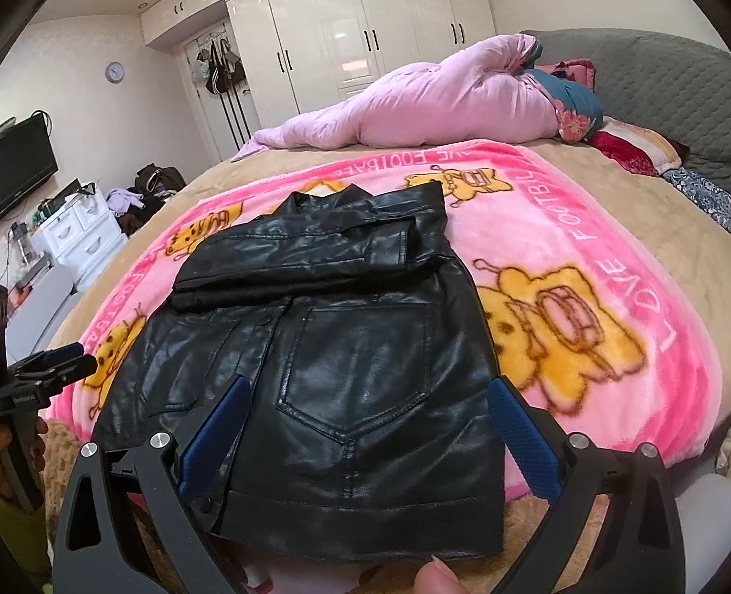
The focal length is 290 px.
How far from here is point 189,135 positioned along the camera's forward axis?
2.549 meters

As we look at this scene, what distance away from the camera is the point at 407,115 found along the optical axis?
763 millimetres

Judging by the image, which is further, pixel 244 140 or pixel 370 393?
pixel 244 140

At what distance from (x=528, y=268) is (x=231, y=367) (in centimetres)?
35.0

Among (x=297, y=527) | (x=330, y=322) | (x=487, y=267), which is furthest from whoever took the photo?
(x=487, y=267)

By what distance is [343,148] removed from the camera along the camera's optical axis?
1.033 m

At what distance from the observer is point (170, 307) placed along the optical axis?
0.395 meters

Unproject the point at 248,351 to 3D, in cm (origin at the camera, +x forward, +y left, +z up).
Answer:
(28.7, 12.3, -5.7)

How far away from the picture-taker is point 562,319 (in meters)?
0.236

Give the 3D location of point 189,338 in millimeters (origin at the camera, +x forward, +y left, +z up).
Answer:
(325, 225, -53)

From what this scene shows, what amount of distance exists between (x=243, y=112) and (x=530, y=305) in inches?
138.45

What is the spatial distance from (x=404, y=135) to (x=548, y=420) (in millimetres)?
944

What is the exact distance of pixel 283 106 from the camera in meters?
2.228

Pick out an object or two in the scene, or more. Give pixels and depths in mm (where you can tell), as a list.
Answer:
- black leather jacket (334, 345): 268 mm
- pink quilt (429, 102): 707 mm
- TV (18, 170)
- pink cartoon blanket (586, 280): 268 mm

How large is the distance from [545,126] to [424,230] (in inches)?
32.19

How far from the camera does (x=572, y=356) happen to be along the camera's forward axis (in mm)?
203

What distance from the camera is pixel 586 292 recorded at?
0.253 m

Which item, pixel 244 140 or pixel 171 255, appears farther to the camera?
pixel 244 140
